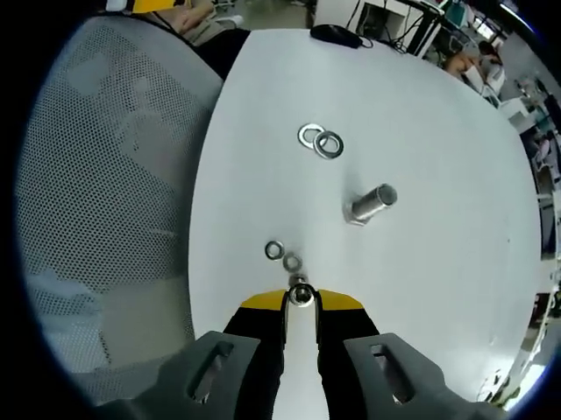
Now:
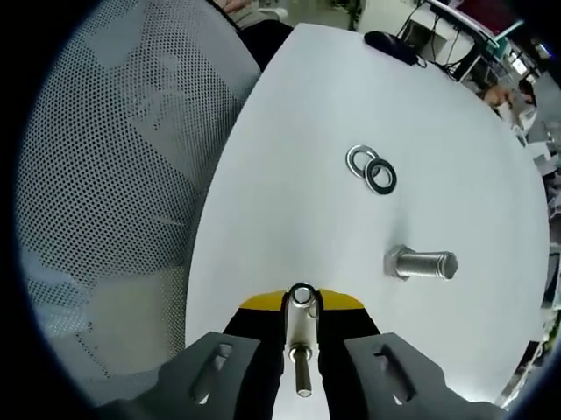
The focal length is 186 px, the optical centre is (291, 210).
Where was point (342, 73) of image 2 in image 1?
[290, 68]
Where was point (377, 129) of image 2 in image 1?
[323, 108]
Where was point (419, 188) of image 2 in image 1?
[368, 148]
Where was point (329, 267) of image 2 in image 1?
[297, 221]
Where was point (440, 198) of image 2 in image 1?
[391, 153]
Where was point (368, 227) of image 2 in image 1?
[324, 185]
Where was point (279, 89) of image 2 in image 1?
[238, 93]
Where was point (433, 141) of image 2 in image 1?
[379, 107]
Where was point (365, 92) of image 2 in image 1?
[310, 80]
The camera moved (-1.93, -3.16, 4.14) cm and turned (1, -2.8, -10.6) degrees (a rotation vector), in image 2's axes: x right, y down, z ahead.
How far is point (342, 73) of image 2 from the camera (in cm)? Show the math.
In image 1: (290, 68)
Lens distortion: too large to triangulate
Estimated depth: about 20.4 cm
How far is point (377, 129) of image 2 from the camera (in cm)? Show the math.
In image 1: (323, 108)
Lens distortion: too large to triangulate
Estimated depth: about 18.2 cm
